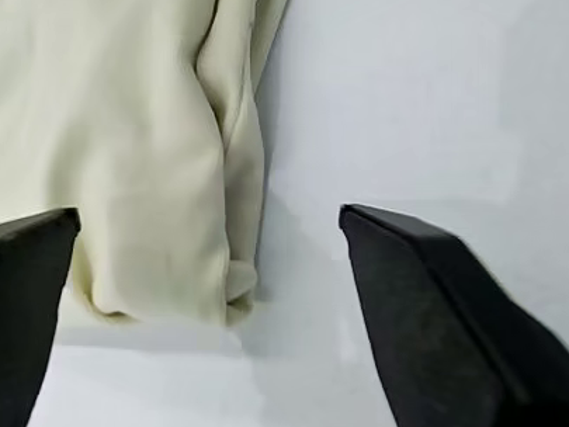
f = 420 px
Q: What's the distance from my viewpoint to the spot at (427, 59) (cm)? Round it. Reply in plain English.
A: The spot at (427, 59) sits about 13 cm away.
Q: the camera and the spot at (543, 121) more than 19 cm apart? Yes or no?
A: no
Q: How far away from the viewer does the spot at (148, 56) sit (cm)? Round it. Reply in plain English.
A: The camera is 15 cm from the spot at (148, 56).
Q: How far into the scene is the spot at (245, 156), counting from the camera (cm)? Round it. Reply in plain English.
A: About 14 cm.
